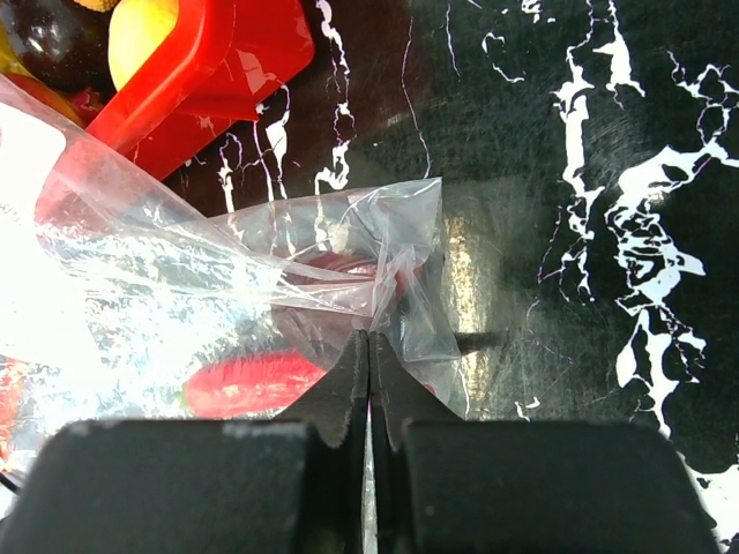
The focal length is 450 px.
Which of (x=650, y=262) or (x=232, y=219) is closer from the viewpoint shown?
(x=650, y=262)

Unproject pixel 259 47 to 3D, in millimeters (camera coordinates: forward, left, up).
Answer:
(181, 46, 94)

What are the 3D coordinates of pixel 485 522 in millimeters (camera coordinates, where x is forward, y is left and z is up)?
(29, -7, -16)

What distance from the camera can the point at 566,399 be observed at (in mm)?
180

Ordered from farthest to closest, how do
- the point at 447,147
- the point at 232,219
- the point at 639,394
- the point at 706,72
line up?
the point at 232,219, the point at 447,147, the point at 639,394, the point at 706,72

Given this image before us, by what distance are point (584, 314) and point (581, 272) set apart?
0.016 m

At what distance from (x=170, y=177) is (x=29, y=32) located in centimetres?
9.8

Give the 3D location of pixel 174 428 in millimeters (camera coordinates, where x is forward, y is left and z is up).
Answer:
(34, 15, -11)

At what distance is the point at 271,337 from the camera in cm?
18.7

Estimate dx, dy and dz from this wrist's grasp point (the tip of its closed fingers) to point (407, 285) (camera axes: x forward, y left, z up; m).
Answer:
(0.035, -0.015, 0.018)

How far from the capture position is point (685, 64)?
0.139 metres

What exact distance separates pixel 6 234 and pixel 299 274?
0.401ft

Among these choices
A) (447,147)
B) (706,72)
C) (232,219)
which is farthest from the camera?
(232,219)

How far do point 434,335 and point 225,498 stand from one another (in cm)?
17.1

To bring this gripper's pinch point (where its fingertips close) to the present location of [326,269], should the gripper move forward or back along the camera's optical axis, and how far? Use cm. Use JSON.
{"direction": "forward", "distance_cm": 4.8}

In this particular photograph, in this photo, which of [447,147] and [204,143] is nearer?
[447,147]

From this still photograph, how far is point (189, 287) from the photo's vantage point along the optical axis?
18.6cm

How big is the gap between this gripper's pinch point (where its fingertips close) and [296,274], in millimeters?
49

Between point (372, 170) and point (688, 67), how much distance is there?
0.400ft

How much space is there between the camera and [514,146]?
6.76 inches

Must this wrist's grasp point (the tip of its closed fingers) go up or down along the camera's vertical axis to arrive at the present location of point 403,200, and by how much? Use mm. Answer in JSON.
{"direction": "up", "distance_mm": 55}

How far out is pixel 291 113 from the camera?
0.750 feet

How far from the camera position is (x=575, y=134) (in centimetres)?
15.9

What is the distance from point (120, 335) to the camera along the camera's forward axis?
0.199 metres

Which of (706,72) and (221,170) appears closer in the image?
(706,72)

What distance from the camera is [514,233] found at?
17.9 cm

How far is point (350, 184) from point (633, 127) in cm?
11.9
